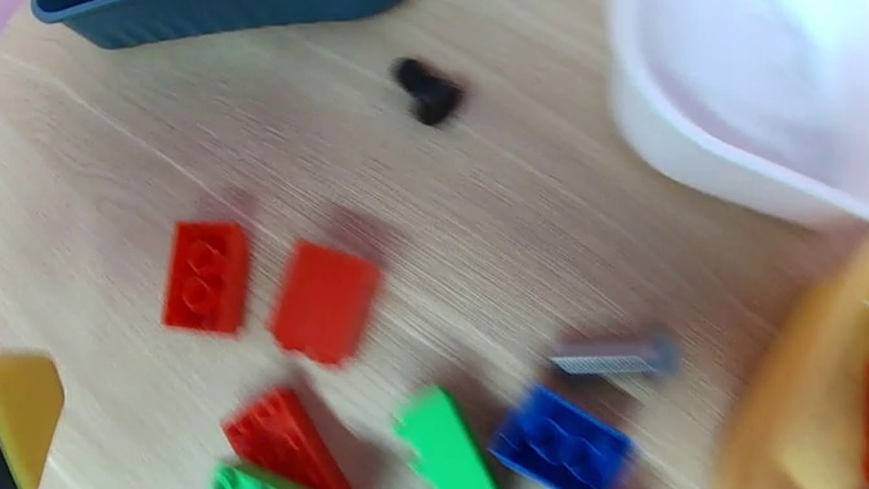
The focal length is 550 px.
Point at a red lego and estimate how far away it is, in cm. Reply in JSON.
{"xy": [272, 433], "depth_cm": 21.1}
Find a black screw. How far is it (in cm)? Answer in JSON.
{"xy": [437, 97], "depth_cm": 21.7}
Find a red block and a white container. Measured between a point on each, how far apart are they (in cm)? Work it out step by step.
Red block: at (207, 278), depth ≈ 22.4 cm
White container: at (758, 85), depth ≈ 21.4 cm
Gap in the image plane ≈ 28.5 cm
Depth gap = 22.4 - 21.4 = 1.0 cm
Total distance = sqrt(gap in the image plane^2 + depth gap^2) = sqrt(28.5^2 + 1.0^2) = 28.5 cm
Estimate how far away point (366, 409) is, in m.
0.226
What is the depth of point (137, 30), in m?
0.239
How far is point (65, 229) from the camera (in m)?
0.261
